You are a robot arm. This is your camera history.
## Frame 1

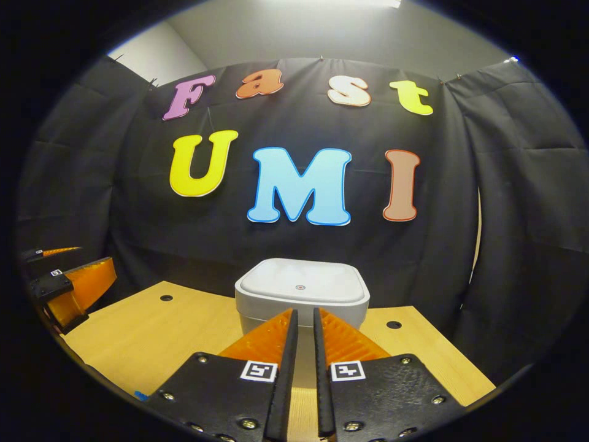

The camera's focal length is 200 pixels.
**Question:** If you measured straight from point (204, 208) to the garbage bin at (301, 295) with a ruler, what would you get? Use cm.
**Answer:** 58.6 centimeters

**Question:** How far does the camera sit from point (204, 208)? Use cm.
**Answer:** 68.4 centimeters

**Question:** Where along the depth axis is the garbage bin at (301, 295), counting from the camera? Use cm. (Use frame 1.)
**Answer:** 24.6 centimeters

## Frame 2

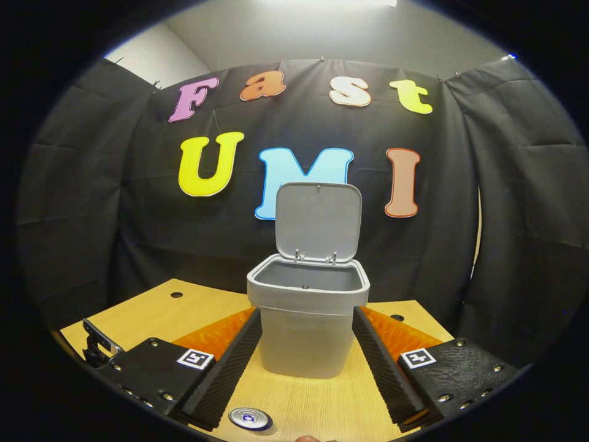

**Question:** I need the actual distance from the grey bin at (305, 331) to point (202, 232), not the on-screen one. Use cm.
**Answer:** 63.5 centimeters

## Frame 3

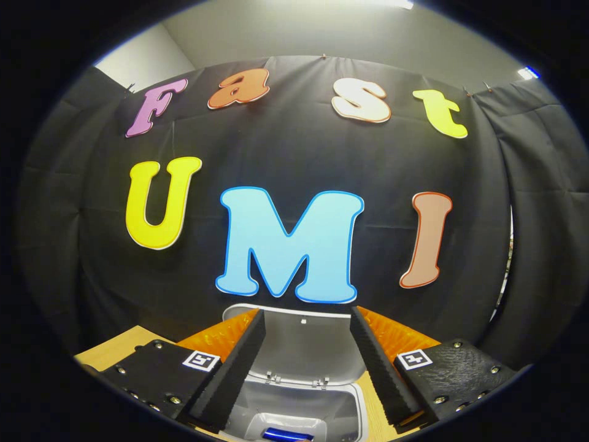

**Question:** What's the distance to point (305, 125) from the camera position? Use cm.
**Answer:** 45.9 centimeters

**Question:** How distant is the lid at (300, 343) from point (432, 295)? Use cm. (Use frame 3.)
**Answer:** 49.6 centimeters

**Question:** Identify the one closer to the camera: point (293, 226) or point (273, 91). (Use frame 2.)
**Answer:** point (293, 226)

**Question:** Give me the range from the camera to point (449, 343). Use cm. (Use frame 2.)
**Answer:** 5.6 centimeters

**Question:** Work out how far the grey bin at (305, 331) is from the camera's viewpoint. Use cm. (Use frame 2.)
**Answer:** 25.8 centimeters

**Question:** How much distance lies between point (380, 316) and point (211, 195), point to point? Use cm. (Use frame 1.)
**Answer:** 83.7 centimeters

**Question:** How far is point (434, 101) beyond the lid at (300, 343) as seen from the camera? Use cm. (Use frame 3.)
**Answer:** 24.5 centimeters

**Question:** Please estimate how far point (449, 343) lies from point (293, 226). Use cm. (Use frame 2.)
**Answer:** 40.6 centimeters

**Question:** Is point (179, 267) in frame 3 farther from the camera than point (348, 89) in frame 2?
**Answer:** no

